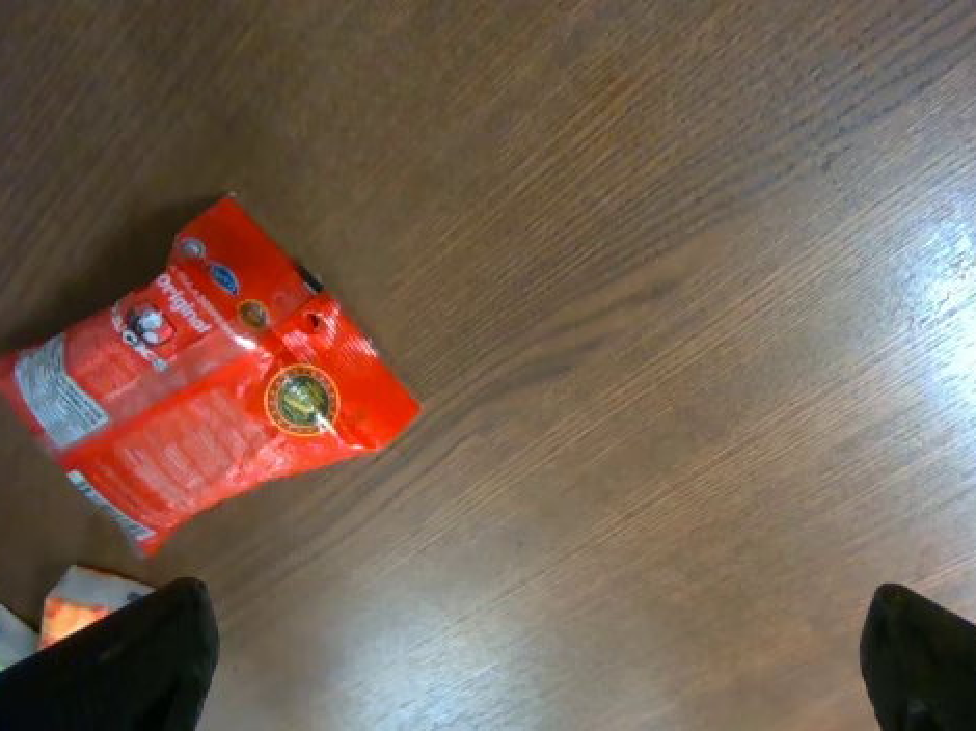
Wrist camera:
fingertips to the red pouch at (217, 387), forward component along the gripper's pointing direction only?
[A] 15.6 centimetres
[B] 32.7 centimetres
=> [A]
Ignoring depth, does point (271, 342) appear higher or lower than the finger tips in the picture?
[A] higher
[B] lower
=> [A]
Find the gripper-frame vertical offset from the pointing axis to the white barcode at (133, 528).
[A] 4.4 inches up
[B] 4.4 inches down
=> [B]
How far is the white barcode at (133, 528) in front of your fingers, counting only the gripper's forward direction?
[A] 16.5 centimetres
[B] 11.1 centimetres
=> [A]
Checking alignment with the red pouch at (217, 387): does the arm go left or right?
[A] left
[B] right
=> [A]
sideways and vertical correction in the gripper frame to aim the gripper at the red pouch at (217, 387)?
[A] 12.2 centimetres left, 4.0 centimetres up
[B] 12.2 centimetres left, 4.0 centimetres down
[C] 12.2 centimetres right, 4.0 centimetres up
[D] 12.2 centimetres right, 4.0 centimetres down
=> [B]
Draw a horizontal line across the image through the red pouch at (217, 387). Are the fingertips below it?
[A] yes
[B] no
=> [A]
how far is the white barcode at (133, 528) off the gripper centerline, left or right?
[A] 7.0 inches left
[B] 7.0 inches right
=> [A]
